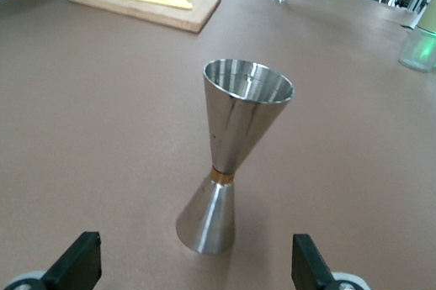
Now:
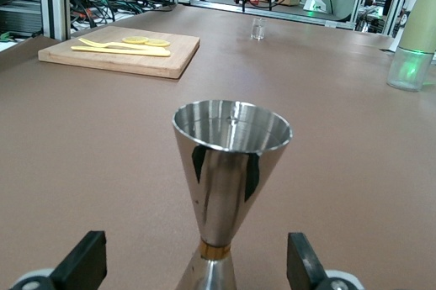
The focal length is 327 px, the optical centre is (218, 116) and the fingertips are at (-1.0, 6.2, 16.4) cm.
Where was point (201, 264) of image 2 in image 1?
[210, 186]
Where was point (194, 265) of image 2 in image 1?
[205, 187]
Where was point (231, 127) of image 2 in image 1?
[246, 83]
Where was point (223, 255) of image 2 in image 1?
[228, 182]
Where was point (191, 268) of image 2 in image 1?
[202, 189]
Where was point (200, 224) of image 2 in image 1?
[214, 155]
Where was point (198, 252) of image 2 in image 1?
[208, 177]
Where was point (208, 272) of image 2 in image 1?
[214, 192]
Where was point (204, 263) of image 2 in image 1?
[213, 185]
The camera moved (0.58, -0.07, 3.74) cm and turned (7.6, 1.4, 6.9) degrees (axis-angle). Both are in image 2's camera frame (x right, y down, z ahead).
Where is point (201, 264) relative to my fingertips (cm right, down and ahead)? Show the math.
Same point in image 1: (210, 186)
Lens distortion: small
Corrected for the turn = (210, 186) rotated by (-7.6, -1.4, -6.9) degrees = (213, 234)
Parallax in y = 234 - 264 = -30 px
Pixels from centre = 234 - 116 = 118 px
Depth = (focal length * move down - pixels from centre * move ahead) / parallax = (327 * (-0.07) - 118 * 3.74) / (-30) = (-22.89 - 441.32) / (-30) = -464.21 / (-30) = 15.5 cm
Right of the camera = (x - centre x) * depth / focal length = (201 - 218) * 15.5 / 327 = -0.8 cm
Down from the camera = (y - centre y) * depth / focal length = (264 - 116) * 15.5 / 327 = 7.0 cm
From the fingertips = (right, down, depth) - fingertips = (-0.8, 7.0, 15.5) - (-1.0, 6.2, 16.4) = (0.2, 0.8, -0.9) cm
If I closed now, would that point be between the fingertips? yes
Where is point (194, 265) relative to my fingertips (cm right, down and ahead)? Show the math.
Same point in image 1: (205, 187)
Lens distortion: small
Corrected for the turn = (205, 187) rotated by (-7.6, -1.4, -6.9) degrees = (208, 236)
Parallax in y = 236 - 265 = -29 px
Pixels from centre = 236 - 116 = 120 px
Depth = (focal length * move down - pixels from centre * move ahead) / parallax = (327 * (-0.07) - 120 * 3.74) / (-29) = (-22.89 - 448.8) / (-29) = -471.69 / (-29) = 16.3 cm
Right of the camera = (x - centre x) * depth / focal length = (194 - 218) * 16.3 / 327 = -1.2 cm
Down from the camera = (y - centre y) * depth / focal length = (265 - 116) * 16.3 / 327 = 7.4 cm
From the fingertips = (right, down, depth) - fingertips = (-1.2, 7.4, 16.3) - (-1.0, 6.2, 16.4) = (-0.2, 1.2, -0.1) cm
If I closed now, would that point be between the fingertips? maybe
